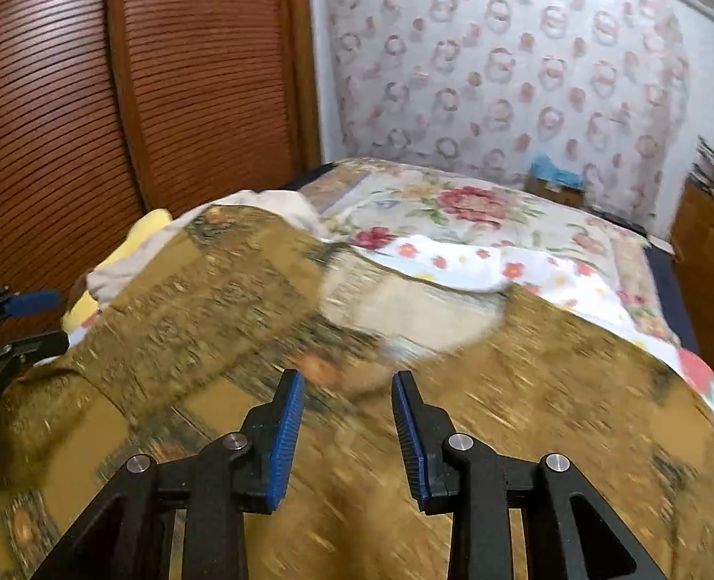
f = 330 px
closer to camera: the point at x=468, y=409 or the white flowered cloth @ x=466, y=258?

the point at x=468, y=409

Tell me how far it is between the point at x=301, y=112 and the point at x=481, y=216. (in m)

0.828 m

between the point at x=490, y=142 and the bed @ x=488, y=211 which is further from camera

the point at x=490, y=142

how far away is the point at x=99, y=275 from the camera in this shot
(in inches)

11.7 in

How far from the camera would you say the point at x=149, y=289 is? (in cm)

26.9 cm

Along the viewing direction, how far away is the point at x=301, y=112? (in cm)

121.5 cm

